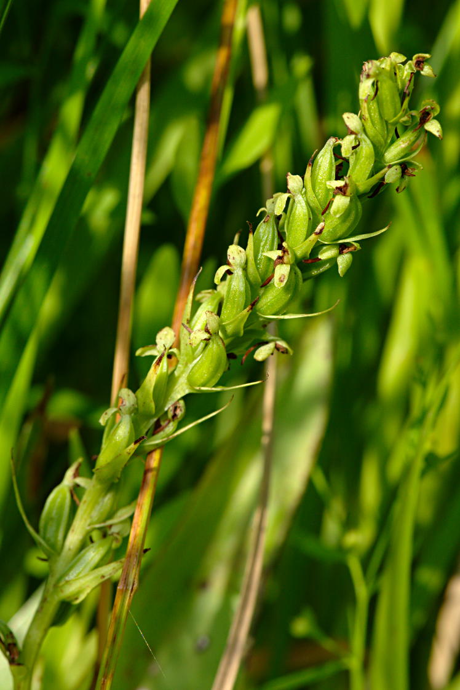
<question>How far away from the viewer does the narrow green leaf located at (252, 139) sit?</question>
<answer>0.186 meters.</answer>
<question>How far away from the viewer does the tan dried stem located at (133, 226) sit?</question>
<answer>0.147 meters.</answer>
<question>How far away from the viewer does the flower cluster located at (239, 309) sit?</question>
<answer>0.118 meters.</answer>
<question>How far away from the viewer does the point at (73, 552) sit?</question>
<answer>0.124 meters.</answer>
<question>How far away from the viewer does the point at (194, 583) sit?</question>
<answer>0.164 meters.</answer>
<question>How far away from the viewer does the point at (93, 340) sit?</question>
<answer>0.241 meters.</answer>
